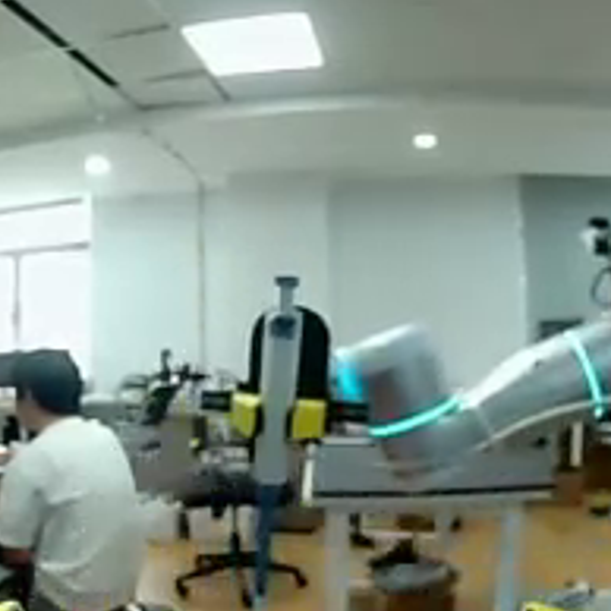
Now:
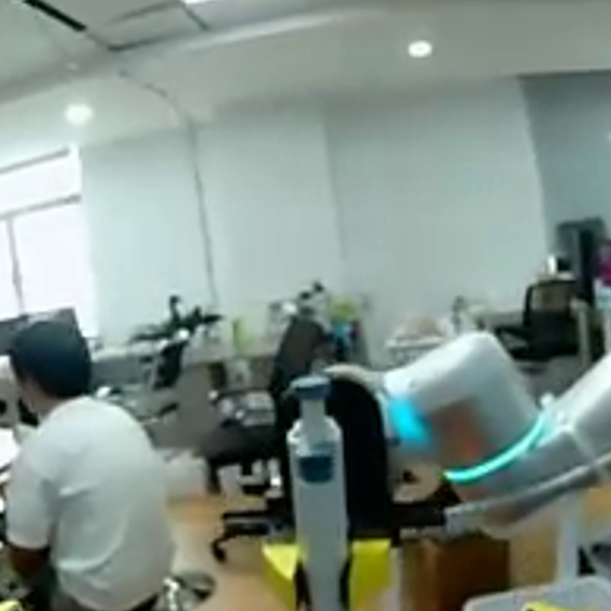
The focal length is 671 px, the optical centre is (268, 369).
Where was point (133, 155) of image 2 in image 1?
[144, 212]
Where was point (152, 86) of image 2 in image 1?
[171, 148]
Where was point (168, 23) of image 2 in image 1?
[194, 91]
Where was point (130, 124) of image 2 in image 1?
[145, 181]
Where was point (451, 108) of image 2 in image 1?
[449, 200]
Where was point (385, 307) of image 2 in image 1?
hidden
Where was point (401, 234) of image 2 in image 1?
[388, 316]
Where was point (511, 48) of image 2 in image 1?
[511, 148]
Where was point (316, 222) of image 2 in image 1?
[309, 295]
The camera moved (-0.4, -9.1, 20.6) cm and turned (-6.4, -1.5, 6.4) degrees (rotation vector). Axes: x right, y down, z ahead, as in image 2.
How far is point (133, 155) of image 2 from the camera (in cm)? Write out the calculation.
Match in image 1: (144, 212)
Lens distortion: too large to triangulate
Depth by eye: about 517.0 cm
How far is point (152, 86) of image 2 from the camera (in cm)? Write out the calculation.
Match in image 1: (171, 148)
Lens distortion: too large to triangulate
Depth by eye: about 405.7 cm
